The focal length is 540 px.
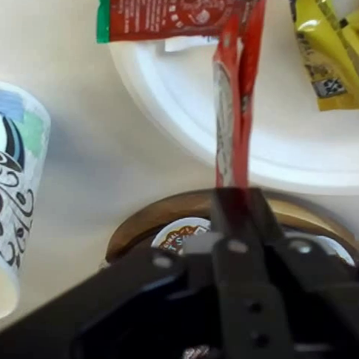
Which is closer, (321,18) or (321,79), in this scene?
(321,18)

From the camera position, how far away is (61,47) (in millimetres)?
288

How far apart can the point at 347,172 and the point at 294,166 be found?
29mm

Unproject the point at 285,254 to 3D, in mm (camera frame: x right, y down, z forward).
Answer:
(24, 17, 128)

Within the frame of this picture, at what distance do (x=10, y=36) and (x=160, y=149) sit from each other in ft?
0.370

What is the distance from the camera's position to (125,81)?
0.280 meters

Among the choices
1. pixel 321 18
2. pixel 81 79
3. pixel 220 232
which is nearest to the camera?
pixel 220 232

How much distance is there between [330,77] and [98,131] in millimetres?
139

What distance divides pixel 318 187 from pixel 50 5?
0.180 m

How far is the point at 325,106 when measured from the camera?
0.958 ft

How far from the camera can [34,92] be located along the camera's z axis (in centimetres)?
31.3

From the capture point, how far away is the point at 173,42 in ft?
0.854

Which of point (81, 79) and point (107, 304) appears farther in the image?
point (81, 79)

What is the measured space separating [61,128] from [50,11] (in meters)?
0.082

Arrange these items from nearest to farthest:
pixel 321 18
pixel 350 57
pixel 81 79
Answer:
pixel 321 18 < pixel 350 57 < pixel 81 79

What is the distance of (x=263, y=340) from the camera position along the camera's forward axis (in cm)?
9.1

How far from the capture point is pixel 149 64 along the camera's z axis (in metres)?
0.271

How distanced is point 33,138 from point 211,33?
11.5cm

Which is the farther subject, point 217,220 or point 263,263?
point 217,220

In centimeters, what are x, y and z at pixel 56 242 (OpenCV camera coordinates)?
(-9.9, 5.0, 43.0)

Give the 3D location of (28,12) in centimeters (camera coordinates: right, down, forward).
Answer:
(-7.8, -8.6, 27.3)

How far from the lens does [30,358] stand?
90mm

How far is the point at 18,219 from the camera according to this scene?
265 millimetres
